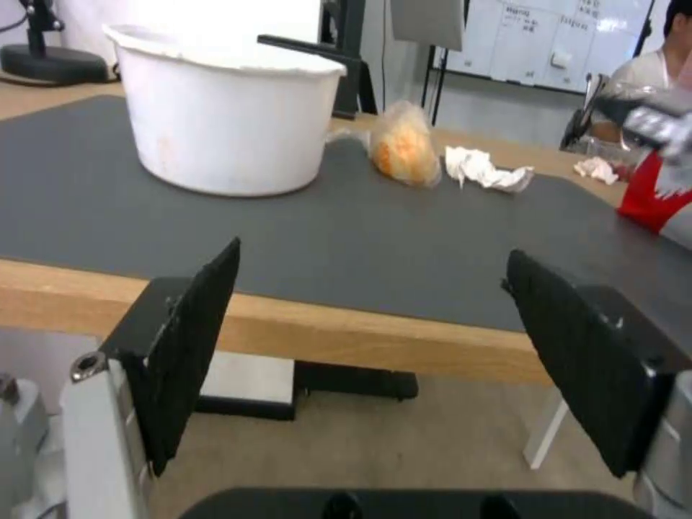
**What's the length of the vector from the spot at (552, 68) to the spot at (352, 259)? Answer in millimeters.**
~3184 millimeters

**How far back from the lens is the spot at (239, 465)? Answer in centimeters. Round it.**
~103 centimeters

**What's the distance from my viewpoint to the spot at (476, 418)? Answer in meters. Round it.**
~1.31 meters

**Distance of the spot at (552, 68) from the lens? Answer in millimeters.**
~2741 millimeters

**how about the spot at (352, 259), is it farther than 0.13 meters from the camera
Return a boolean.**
true

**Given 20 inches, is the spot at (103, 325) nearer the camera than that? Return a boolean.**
true

